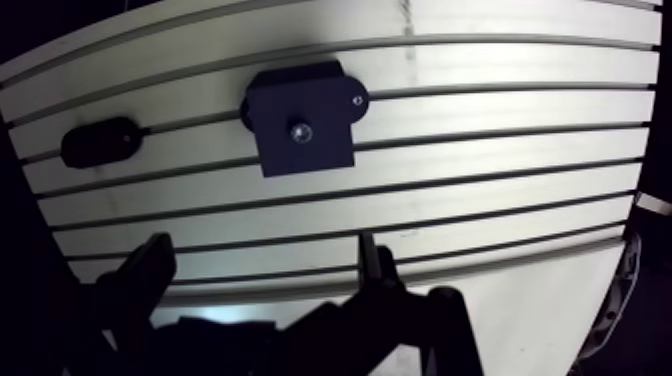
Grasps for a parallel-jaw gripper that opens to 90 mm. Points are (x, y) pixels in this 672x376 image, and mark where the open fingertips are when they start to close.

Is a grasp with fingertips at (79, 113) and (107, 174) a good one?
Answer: Yes

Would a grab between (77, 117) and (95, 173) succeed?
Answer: Yes

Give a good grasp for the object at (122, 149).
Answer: [[92, 116], [109, 167]]

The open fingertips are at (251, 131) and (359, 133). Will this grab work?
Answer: Yes

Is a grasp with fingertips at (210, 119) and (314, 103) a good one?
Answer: No

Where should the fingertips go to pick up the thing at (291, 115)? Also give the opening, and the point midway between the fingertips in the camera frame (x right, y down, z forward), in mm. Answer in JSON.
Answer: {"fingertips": [[249, 126], [359, 112]], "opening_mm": 90, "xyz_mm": [-23, -64, 305]}

